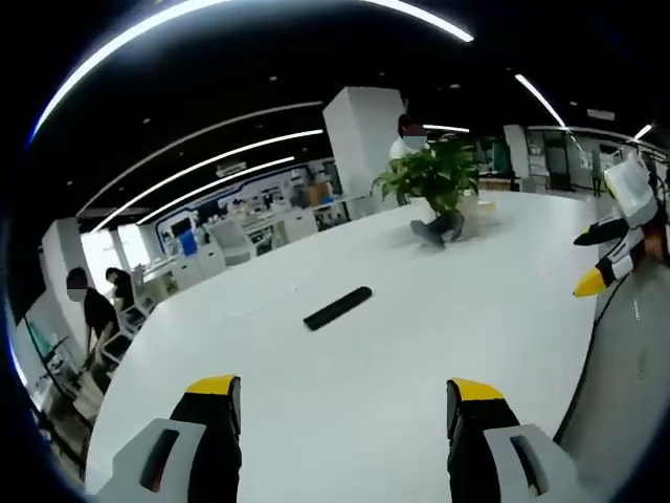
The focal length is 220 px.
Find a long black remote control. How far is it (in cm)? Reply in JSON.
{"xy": [361, 293], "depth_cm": 45.0}
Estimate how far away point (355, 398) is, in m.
0.236
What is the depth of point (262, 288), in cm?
64.1
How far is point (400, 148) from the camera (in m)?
1.434
